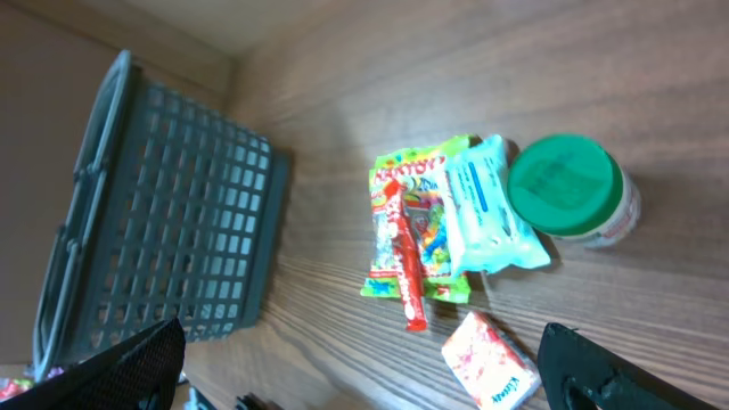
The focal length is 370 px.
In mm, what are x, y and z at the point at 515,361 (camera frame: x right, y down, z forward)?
(121, 124, 288)

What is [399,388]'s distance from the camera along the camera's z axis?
1.275 feet

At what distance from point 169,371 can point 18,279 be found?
919mm

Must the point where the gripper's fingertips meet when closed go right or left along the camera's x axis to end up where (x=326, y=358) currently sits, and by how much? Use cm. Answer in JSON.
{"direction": "left", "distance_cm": 4.5}

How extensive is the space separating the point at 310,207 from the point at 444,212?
284 mm

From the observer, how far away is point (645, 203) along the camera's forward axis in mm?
270

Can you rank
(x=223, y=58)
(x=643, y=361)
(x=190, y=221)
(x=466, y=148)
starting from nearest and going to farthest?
(x=643, y=361) → (x=466, y=148) → (x=190, y=221) → (x=223, y=58)

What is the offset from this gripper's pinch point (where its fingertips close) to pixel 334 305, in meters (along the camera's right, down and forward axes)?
(-0.035, 0.101, 0.396)

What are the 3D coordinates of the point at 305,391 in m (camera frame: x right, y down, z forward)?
(-0.074, 0.252, 0.495)

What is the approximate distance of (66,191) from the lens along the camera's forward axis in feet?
2.539

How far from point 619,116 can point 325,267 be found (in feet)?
1.248

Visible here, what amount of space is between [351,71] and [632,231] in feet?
1.464

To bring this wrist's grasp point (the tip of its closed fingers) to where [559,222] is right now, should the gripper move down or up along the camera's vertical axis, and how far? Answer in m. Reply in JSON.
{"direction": "up", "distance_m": 0.023}

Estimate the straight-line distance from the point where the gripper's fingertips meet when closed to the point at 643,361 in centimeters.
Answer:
25.9

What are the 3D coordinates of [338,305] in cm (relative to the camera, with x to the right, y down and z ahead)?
(-2.9, 13.4, 48.3)

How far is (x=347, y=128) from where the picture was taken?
556 millimetres

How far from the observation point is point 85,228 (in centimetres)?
43.9

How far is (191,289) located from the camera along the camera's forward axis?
1.735ft

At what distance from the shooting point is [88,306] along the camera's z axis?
0.432 m

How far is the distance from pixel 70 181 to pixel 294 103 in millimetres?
519

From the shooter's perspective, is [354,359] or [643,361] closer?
[643,361]

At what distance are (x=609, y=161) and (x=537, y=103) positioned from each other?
0.491ft

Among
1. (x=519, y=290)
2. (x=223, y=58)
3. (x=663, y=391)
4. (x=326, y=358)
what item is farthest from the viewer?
(x=223, y=58)

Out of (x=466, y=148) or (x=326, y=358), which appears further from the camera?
(x=326, y=358)

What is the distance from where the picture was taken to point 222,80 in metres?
0.983

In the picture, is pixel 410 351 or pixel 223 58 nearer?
pixel 410 351

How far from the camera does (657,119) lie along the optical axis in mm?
276
